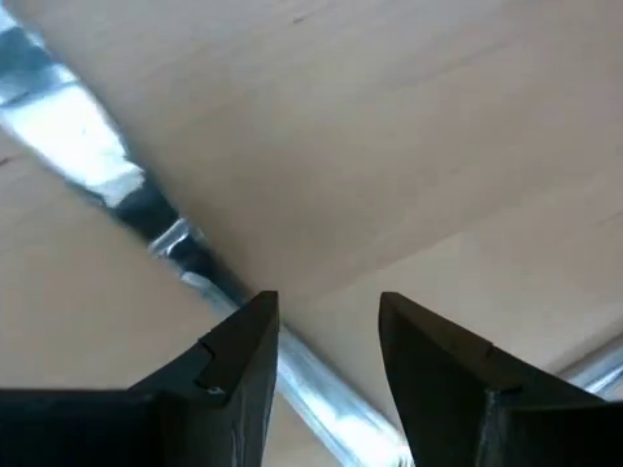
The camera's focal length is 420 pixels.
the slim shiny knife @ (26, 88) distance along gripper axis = 0.7 centimetres
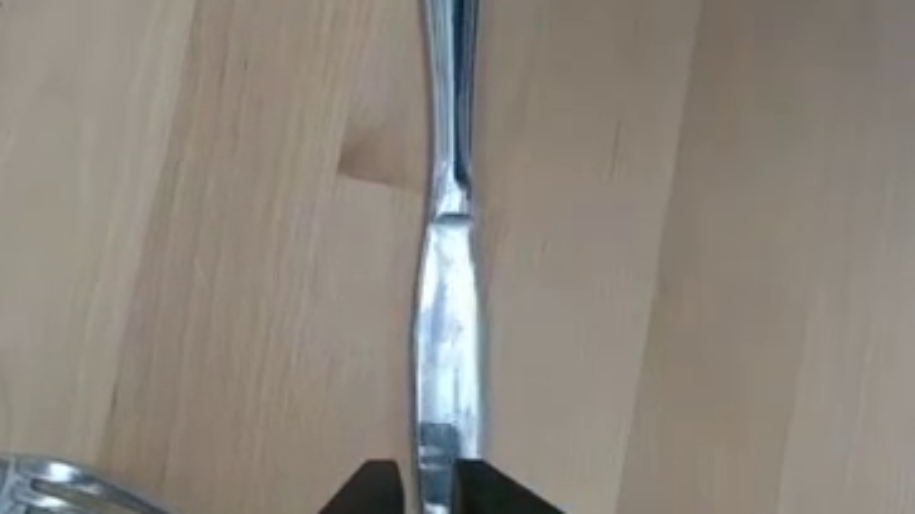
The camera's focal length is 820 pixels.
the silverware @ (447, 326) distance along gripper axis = 11.6 centimetres
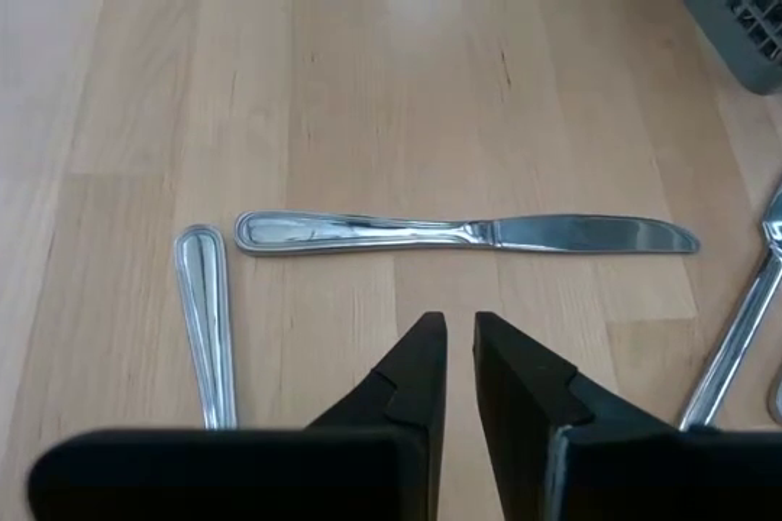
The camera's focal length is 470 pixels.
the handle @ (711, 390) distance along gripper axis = 7.3 centimetres
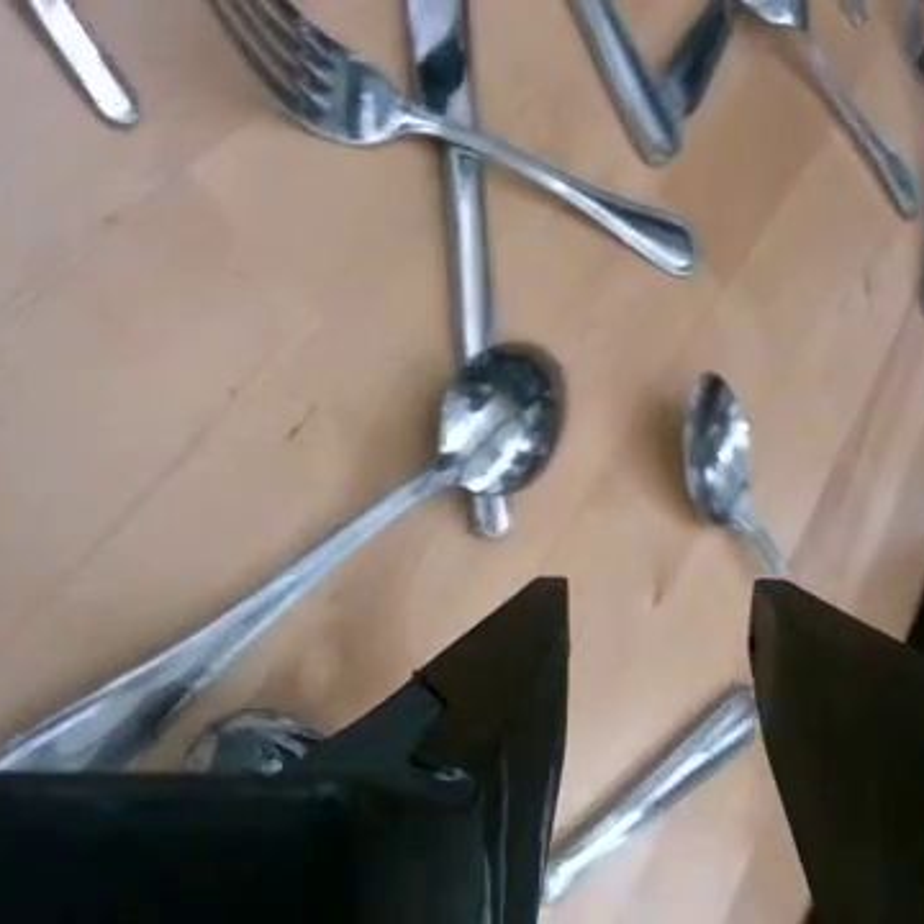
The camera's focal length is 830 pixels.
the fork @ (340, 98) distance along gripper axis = 14.3 centimetres
